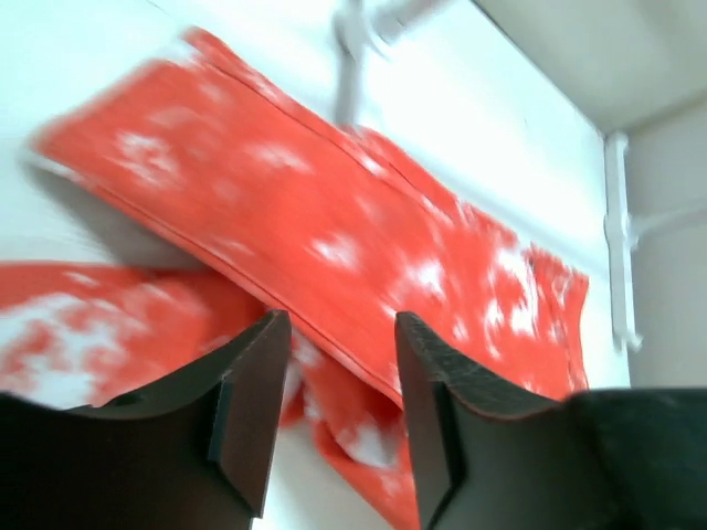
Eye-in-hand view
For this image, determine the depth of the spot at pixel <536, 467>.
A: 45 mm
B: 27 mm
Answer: A
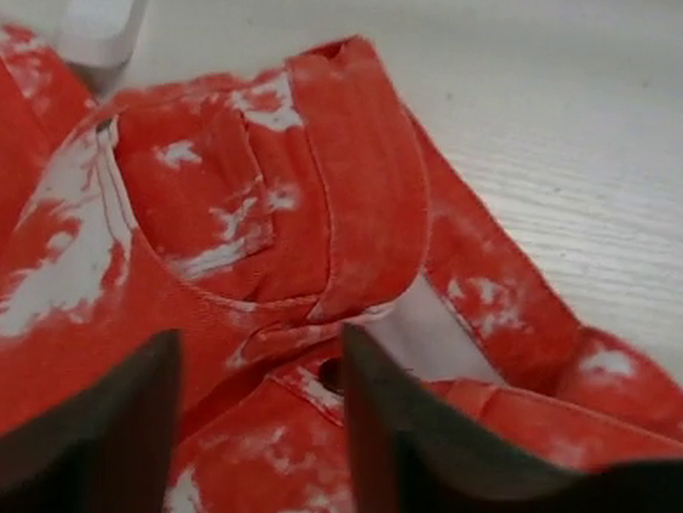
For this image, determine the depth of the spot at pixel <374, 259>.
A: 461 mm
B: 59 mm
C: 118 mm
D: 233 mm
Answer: D
